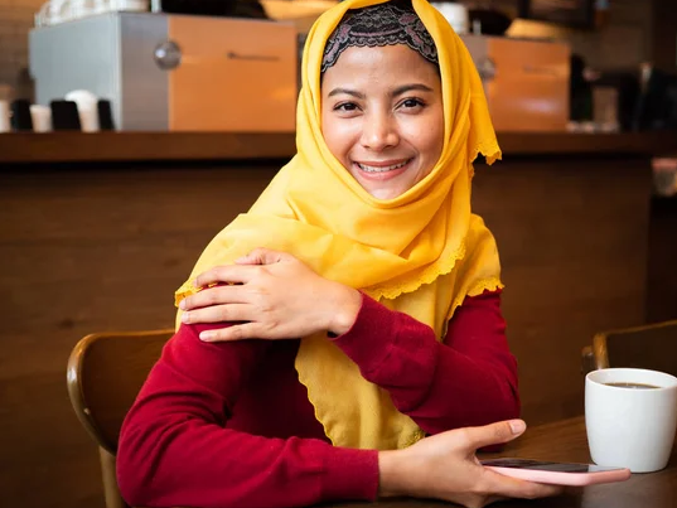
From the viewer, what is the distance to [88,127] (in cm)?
245

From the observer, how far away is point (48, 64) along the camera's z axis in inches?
114

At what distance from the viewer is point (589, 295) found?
3.11 metres

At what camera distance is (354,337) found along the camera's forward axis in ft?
3.42

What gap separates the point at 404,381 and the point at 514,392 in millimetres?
238

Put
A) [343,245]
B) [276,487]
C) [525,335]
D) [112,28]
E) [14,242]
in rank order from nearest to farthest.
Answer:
[276,487] < [343,245] < [14,242] < [112,28] < [525,335]

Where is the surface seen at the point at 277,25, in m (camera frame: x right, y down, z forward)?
(-0.17, -0.65, 2.75)

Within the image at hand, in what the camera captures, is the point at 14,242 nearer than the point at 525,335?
Yes

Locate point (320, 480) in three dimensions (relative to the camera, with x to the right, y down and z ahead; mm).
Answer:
(-17, 219, 926)

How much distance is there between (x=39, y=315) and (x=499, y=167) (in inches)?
56.4

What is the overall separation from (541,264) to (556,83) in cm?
82

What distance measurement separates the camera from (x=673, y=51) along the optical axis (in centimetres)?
604

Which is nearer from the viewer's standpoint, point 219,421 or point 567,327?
point 219,421

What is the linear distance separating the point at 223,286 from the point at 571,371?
7.19ft

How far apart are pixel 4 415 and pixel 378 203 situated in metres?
1.19

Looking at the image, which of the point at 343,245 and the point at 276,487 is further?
the point at 343,245

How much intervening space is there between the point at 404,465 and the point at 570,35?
5197mm

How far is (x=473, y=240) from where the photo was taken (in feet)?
4.42

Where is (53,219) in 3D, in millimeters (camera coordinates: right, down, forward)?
(-613, -73, 2064)

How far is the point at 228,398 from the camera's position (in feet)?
3.60

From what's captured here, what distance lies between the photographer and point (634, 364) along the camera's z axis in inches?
60.7

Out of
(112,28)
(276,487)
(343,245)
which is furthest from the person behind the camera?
(112,28)

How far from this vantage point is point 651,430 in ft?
3.33
